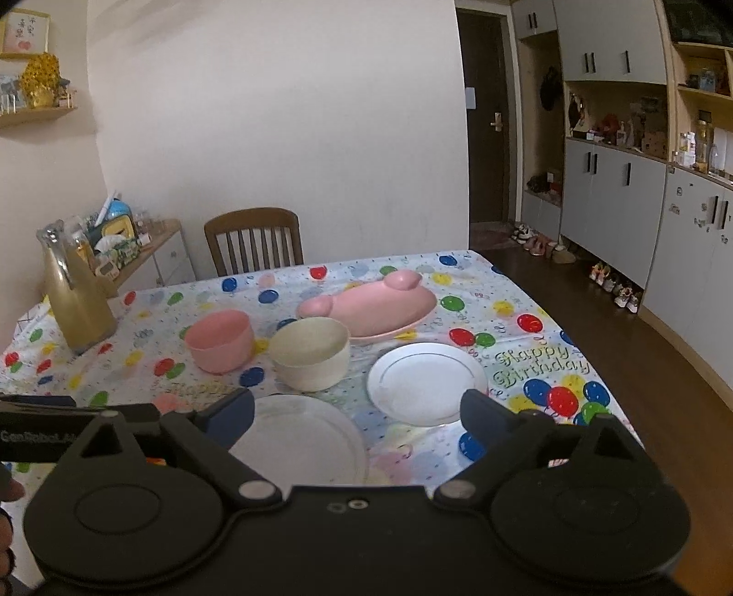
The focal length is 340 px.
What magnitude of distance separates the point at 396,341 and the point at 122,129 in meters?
1.515

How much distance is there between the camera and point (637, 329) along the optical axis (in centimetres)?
157.2

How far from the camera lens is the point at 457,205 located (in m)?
1.464

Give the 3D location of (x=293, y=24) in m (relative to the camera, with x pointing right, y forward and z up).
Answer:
(-0.266, 0.996, 1.161)

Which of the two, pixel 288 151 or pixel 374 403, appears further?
pixel 288 151

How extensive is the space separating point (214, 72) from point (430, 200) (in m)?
1.105

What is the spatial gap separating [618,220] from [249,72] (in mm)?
2281

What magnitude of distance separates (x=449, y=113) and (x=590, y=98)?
1738 millimetres

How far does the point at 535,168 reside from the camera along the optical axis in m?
2.724

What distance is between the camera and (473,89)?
2528 millimetres

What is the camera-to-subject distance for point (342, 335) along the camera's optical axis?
484 mm

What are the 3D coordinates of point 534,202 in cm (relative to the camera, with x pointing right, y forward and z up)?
(159.9, 271.1, 100.2)

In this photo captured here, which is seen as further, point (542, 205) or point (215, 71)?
point (542, 205)

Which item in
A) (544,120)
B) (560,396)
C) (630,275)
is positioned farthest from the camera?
(544,120)

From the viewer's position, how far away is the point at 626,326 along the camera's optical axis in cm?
161.6

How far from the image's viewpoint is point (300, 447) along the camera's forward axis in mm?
365

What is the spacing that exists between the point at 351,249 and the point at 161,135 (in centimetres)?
101.9

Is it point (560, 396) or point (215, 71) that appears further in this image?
point (215, 71)

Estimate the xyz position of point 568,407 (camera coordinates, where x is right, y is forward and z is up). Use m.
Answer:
(0.271, 0.371, -0.124)

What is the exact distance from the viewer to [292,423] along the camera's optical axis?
392 mm

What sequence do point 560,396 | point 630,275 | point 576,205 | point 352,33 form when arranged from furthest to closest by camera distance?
point 576,205 → point 630,275 → point 352,33 → point 560,396

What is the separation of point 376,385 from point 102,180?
5.189ft

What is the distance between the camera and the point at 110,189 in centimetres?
121.1
